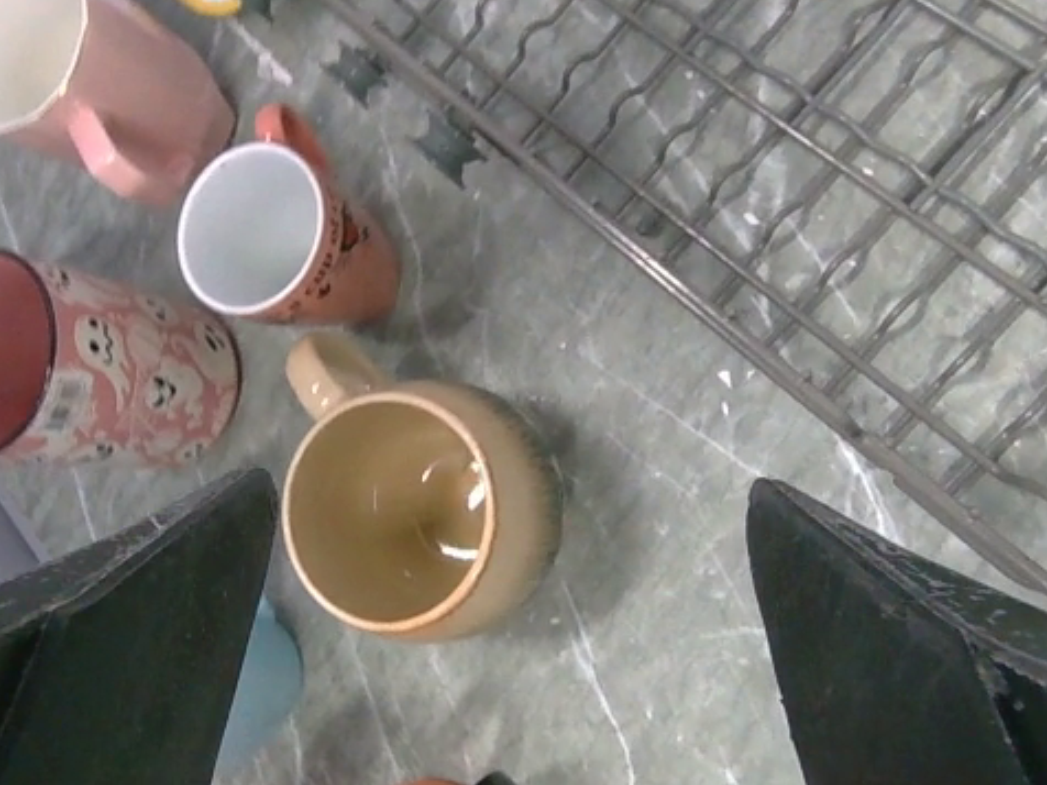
### If you sort the pink mug at pixel [18, 42] and the salmon mug at pixel [271, 242] by x ascending, which is at index 0, the pink mug at pixel [18, 42] or the salmon mug at pixel [271, 242]?
the pink mug

### Keeping the pink mug at pixel [18, 42] visible while masking the salmon mug at pixel [271, 242], from which side of the image should a card slide in: right or left?
right

